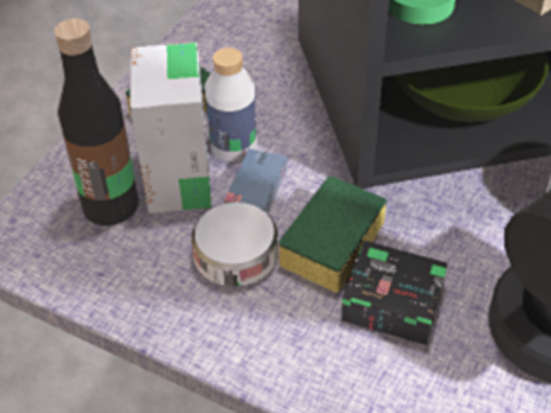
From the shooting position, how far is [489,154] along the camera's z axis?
939mm

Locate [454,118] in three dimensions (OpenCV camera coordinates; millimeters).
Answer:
(196, -96, 938)

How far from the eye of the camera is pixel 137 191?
916 millimetres

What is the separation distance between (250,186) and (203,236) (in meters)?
0.092

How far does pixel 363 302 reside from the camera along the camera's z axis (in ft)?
2.591

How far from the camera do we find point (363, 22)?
783mm

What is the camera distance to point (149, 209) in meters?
0.907

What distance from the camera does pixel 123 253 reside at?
0.878 m

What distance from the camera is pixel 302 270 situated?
845 millimetres

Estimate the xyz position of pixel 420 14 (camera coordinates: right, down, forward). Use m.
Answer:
(0.142, -0.189, 0.834)

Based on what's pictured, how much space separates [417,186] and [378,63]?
18.1cm

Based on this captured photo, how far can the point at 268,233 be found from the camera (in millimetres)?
846
